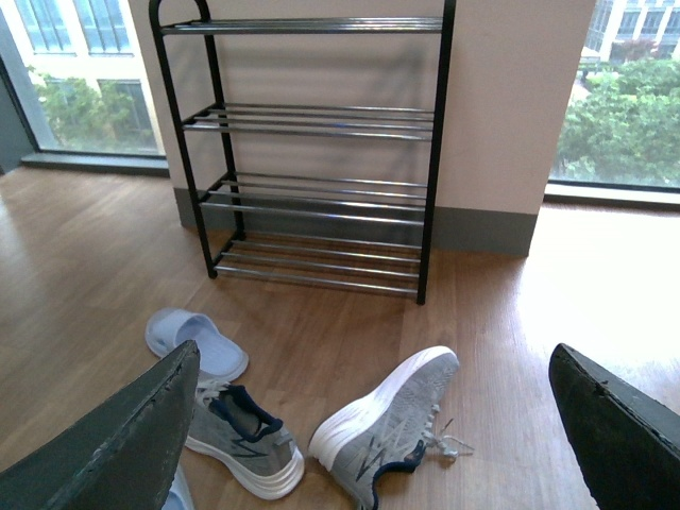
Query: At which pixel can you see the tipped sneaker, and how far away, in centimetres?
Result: column 388, row 426, 62 cm
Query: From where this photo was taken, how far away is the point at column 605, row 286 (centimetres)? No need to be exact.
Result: around 99 cm
